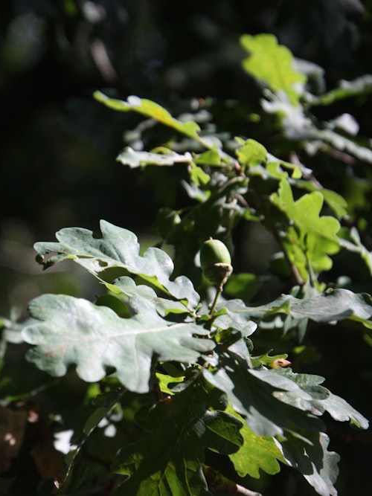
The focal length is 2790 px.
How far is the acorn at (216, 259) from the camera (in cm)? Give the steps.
Opposite edges: (212, 238), (218, 286)
Real span: about 2.3 cm
Apparent span = sqrt((218 - 212)^2 + (286 - 238)^2) = 48 px
Depth = focal length * real span / apparent span = 2790 * 2.3 / 48 = 133.7 cm
